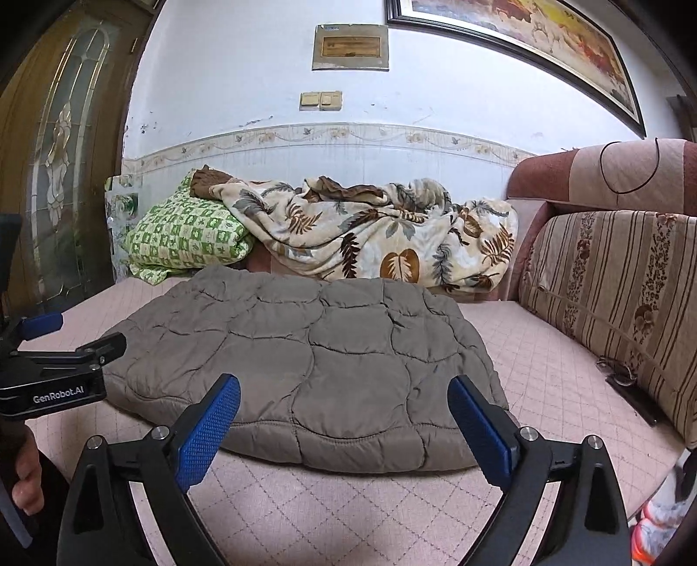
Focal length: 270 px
Operator: Depth of pixel (140, 356) from the viewer?
1: 38 cm
2: 24 cm
Robot: 2: 24 cm
Operator: What's the range from the camera to pixel (162, 374)?
1: 21 cm
2: 11 cm
3: 3 cm
4: 5 cm
Robot: 1: 21 cm
Operator: Pixel (383, 462) — depth?
1: 6 cm
2: 10 cm
3: 33 cm
4: 19 cm
Robot: 4: 19 cm
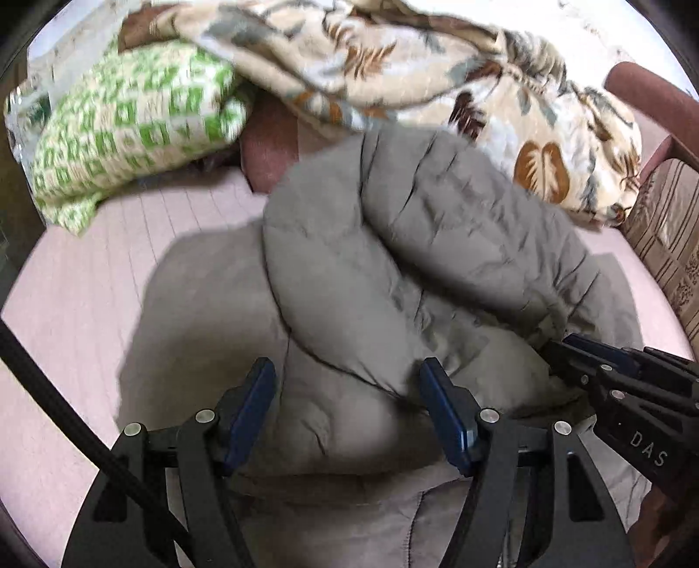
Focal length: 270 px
Operator: Depth of pixel (562, 218) from the viewer?
1: 26 cm
2: 17 cm
3: 7 cm
4: 11 cm
Robot: 2: 17 cm
Operator: What's the range from the camera to pixel (290, 118)?
1: 19 cm
2: 30 cm
3: 47 cm
4: 12 cm
Robot: 2: 30 cm
Operator: Pixel (203, 219) — depth?
1: 31 cm
2: 61 cm
Robot: 1: 31 cm
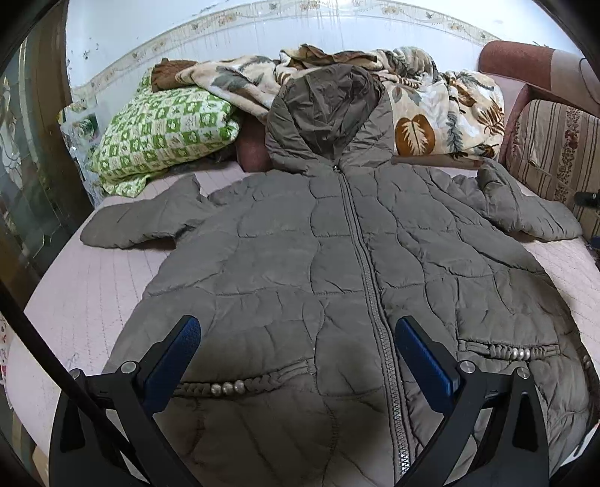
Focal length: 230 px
Operator: Depth of pixel (131, 130) from the viewer?
1: 45 cm
2: 29 cm
Robot: 1: 45 cm
Operator: What's the range from the camera to pixel (141, 221)?
1: 10 cm
2: 19 cm
3: 33 cm
4: 6 cm
Robot: 3: 33 cm
Operator: Pixel (144, 205) — depth?
1: 39 cm
2: 72 cm
Robot: 1: 39 cm
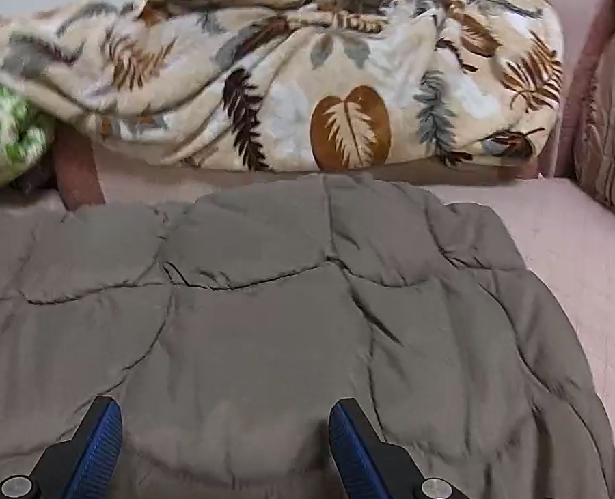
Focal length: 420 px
Operator: Depth of pixel (286, 365) from the viewer?
1: 33 cm
2: 69 cm
3: 16 cm
4: 142 cm
Robot: 3: 16 cm
Operator: What's the range from the camera to pixel (384, 5)?
1: 66 cm
2: 32 cm
Robot: 1: 66 cm
Operator: Pixel (503, 141) — depth?
1: 53 cm
2: 25 cm
3: 112 cm
Robot: 1: 53 cm
